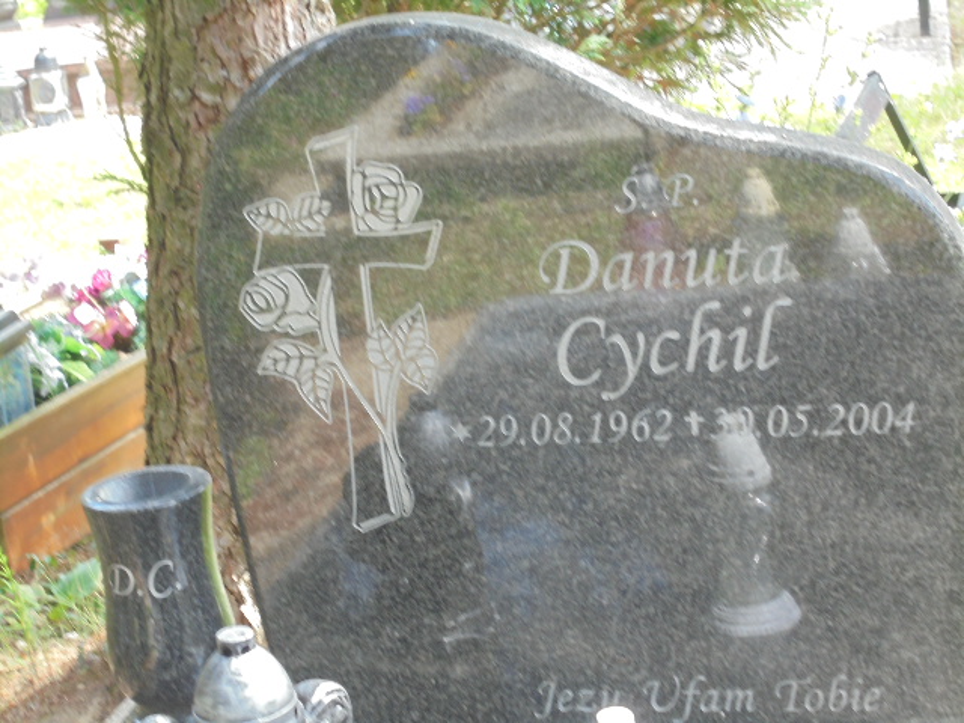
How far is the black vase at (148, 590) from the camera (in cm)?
249.7
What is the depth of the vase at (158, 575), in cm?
249.7
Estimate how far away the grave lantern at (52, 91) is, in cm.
880.0
